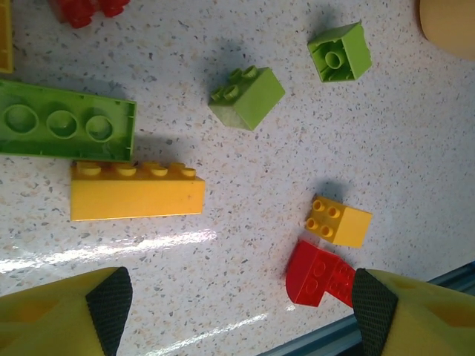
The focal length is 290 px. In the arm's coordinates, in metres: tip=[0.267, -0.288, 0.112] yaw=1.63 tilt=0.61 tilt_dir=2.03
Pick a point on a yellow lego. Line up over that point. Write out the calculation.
Yellow lego: at (107, 190)
Where the gripper would land: (169, 216)
Error right in the picture ≈ -0.029 m
Error up in the picture ≈ 0.018 m
Picture right, in the arm's axes = (cos(yaw), sin(yaw)) = (cos(1.63), sin(1.63)) = (-0.059, 0.998)
Picture up, in the arm's axes = (-sin(yaw), cos(yaw)) = (-0.998, -0.059)
Move = error right × picture right + error up × picture up = -0.029 × (-0.059, 0.998) + 0.018 × (-0.998, -0.059) = (-0.016, -0.030) m
New position = tip + move = (0.267, -0.288) + (-0.016, -0.030) = (0.251, -0.318) m
Length of the move = √((-0.016)² + (-0.030)²) = 0.034 m
Lined up before the move (within 0.02 m)? 0.034 ≥ 0.02, so no
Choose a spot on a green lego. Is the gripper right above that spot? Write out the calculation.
Green lego: at (45, 122)
Where the gripper would land: (169, 216)
Error right in the picture ≈ -0.049 m
Error up in the picture ≈ 0.049 m
Picture right, in the arm's axes = (cos(yaw), sin(yaw)) = (cos(1.63), sin(1.63)) = (-0.059, 0.998)
Picture up, in the arm's axes = (-sin(yaw), cos(yaw)) = (-0.998, -0.059)
Move = error right × picture right + error up × picture up = -0.049 × (-0.059, 0.998) + 0.049 × (-0.998, -0.059) = (-0.046, -0.052) m
New position = tip + move = (0.267, -0.288) + (-0.046, -0.052) = (0.221, -0.340) m
Length of the move = √((-0.046)² + (-0.052)²) = 0.069 m
Lined up (within 0.02 m)? 0.069 ≥ 0.02, so no
